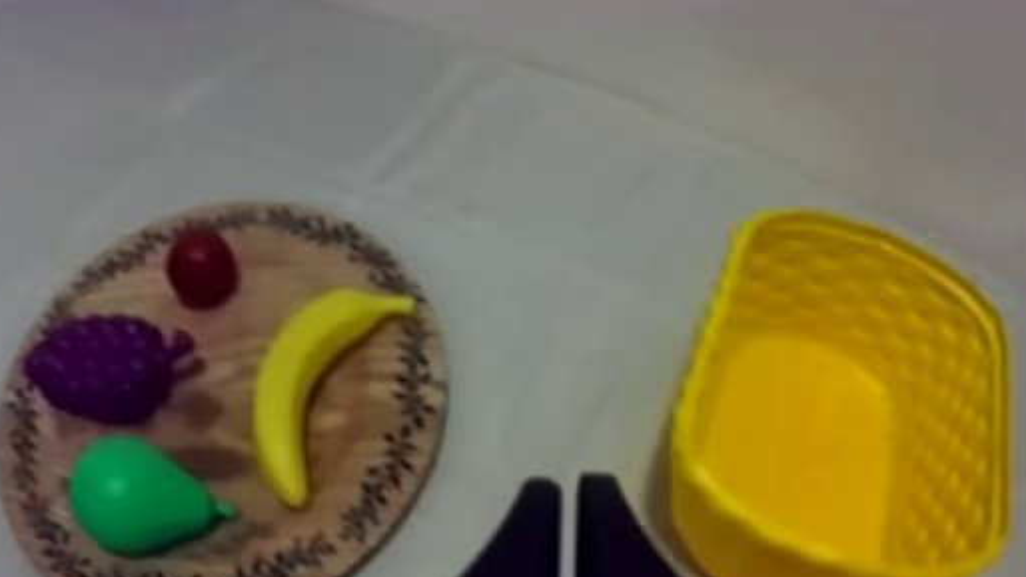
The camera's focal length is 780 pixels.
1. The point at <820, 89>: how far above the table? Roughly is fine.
3 inches
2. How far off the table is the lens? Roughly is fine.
16 inches
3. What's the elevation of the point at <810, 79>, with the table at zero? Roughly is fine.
3 inches
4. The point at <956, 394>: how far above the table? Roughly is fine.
2 inches
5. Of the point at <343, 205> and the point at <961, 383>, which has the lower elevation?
The point at <343, 205>
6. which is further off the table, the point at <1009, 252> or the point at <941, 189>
The point at <941, 189>
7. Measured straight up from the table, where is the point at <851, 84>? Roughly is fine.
4 inches
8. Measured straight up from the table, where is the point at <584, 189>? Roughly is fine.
0 inches
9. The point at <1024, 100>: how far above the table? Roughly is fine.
6 inches
